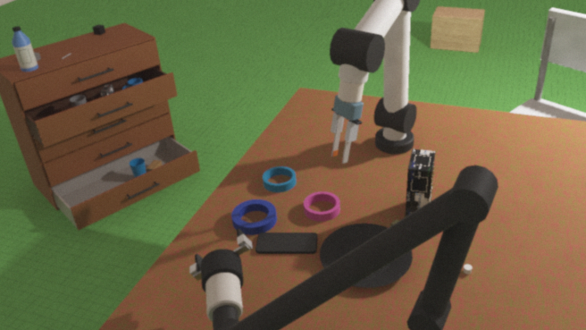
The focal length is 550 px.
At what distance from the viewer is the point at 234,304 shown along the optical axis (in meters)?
1.044

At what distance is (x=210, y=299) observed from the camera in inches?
41.50

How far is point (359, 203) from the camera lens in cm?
146.4

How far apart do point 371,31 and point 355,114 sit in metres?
0.196

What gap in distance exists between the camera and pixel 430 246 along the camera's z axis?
1.311m

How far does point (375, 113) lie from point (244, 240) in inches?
26.18

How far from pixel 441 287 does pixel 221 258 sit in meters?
0.435

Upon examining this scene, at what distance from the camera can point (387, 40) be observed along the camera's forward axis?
147.8cm

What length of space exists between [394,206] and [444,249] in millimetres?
567

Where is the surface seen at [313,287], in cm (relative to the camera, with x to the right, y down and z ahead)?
(3.3, 19.8, 90.6)

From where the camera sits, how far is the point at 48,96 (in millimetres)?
2391

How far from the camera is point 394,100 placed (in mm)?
1569

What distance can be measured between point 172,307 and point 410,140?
0.835 m

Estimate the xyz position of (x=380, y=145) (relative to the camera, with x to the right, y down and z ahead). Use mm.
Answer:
(262, -59, 1655)

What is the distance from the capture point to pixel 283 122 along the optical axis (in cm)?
185.3

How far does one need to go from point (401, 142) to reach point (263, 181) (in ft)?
1.408

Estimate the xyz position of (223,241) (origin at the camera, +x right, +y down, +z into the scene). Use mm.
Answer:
(-169, 188, 1373)

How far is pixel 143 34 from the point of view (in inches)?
104.81
